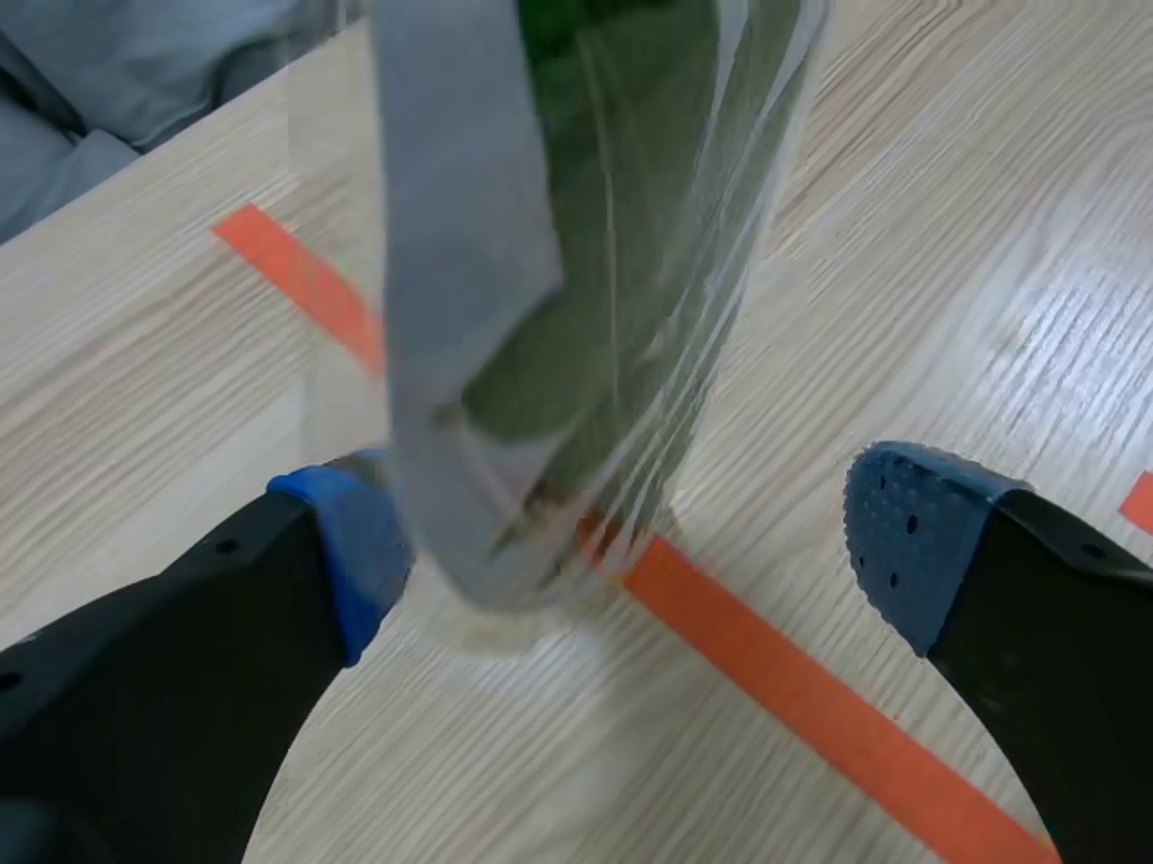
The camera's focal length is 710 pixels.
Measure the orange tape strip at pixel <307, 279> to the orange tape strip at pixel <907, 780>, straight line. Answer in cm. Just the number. 26.2
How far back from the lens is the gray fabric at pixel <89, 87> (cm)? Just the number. 44.3
